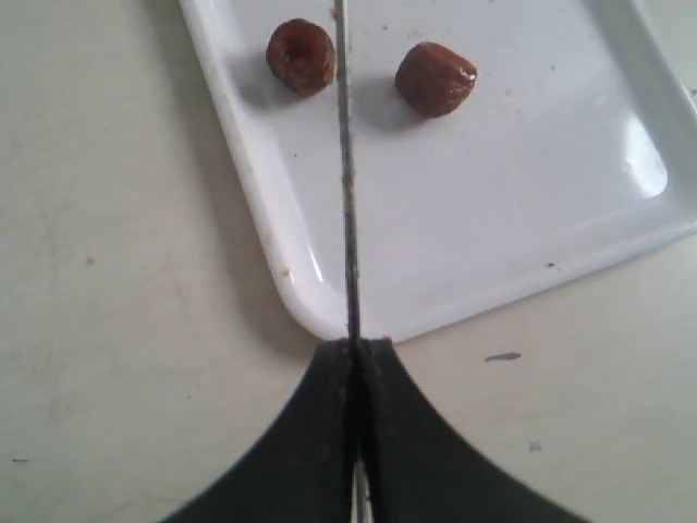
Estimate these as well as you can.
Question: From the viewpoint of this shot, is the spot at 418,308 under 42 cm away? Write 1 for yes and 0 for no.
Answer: 1

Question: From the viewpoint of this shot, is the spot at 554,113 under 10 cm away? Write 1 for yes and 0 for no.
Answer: 0

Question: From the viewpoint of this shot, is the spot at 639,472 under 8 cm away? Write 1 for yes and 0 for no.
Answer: 0

